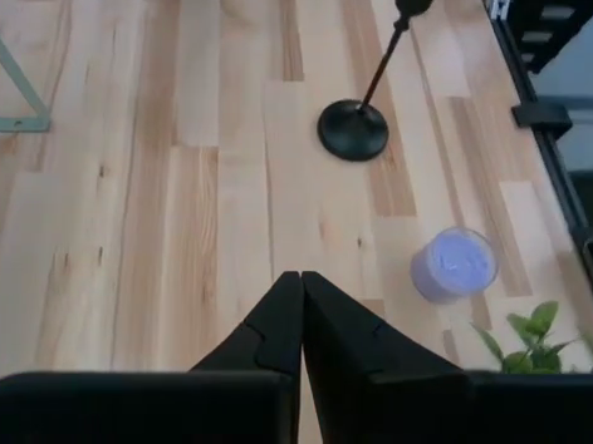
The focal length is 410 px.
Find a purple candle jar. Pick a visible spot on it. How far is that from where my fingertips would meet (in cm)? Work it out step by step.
Where the fingertips would meet: pixel (303, 293), depth: about 11.0 cm
Purple candle jar: pixel (454, 266), depth: about 31.0 cm
Forward = object depth - fingertip depth = 31.0 - 11.0 = 20.0 cm
Right of the fingertips: about 13.4 cm
Down from the fingertips: about 1.4 cm
Total distance = sqrt(forward^2 + right^2 + down^2) = sqrt(20.0^2 + 13.4^2 + 1.4^2) = 24.1 cm
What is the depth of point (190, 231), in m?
0.344
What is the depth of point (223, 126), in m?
0.391
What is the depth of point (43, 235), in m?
0.333
